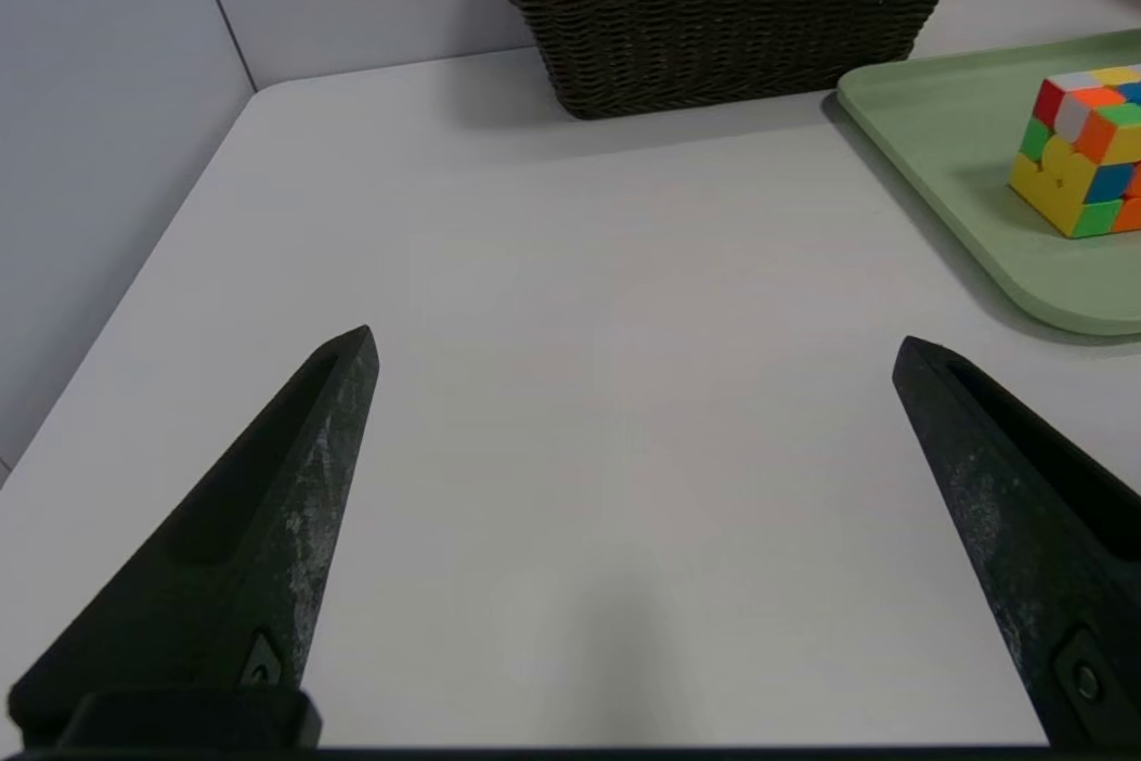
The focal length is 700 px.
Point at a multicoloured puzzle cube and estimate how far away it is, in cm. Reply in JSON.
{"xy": [1132, 128], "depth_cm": 28.4}
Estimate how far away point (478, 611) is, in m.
0.220
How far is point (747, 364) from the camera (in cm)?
28.8
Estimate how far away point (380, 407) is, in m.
0.292
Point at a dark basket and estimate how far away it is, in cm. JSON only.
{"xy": [651, 43], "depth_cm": 42.1}
